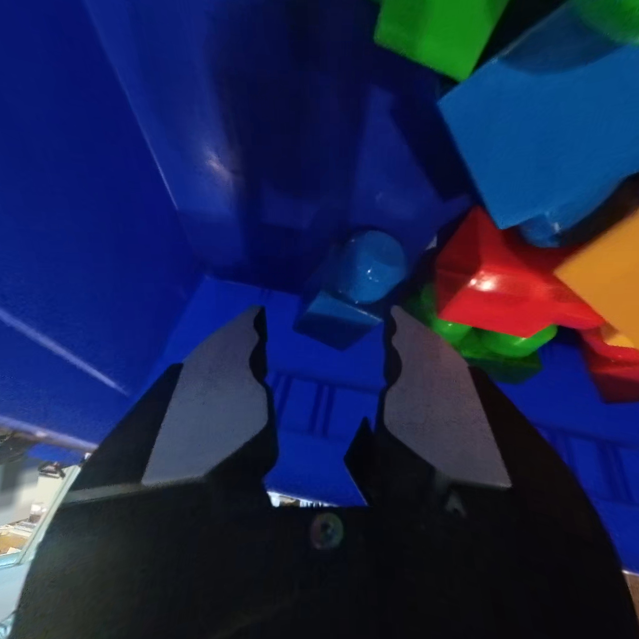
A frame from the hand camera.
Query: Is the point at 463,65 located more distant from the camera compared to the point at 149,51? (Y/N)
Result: N.
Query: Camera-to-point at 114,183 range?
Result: About 10.6 centimetres.
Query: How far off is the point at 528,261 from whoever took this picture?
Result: About 9.1 centimetres.
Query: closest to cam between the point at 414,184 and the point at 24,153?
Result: The point at 24,153.
